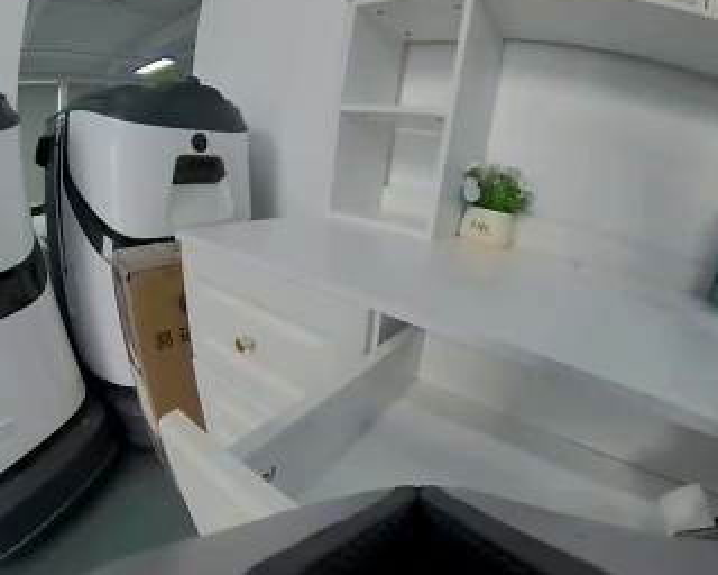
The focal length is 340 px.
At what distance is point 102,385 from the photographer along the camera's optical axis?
0.966m

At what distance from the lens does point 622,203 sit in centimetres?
62.2

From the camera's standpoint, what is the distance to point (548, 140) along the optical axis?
0.695 meters

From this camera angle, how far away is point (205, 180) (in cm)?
94.5

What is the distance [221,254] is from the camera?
48.2 centimetres

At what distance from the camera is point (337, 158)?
76.9cm

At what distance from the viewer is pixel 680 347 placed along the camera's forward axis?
295 millimetres

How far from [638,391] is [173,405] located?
2.887ft

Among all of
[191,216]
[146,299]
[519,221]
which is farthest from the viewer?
[191,216]

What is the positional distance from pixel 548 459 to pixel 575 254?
0.572 meters

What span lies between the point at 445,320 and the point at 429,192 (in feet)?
2.211

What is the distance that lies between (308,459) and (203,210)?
0.892 m

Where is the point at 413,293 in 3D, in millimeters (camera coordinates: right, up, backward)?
(59, -6, -365)

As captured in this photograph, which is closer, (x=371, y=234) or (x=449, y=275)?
(x=449, y=275)

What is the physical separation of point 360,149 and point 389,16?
31.8cm

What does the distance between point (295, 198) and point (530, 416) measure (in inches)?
42.10

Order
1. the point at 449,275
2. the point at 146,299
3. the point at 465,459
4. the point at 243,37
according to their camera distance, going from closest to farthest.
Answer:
1. the point at 465,459
2. the point at 449,275
3. the point at 146,299
4. the point at 243,37

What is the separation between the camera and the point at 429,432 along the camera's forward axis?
0.336 m

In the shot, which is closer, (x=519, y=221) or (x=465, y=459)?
(x=465, y=459)

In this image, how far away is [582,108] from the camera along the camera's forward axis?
2.075ft

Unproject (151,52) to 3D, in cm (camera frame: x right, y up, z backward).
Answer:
(-305.7, 339.2, -418.3)

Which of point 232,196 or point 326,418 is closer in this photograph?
point 326,418

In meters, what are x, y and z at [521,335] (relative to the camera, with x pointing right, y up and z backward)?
(0.150, -0.043, -0.288)
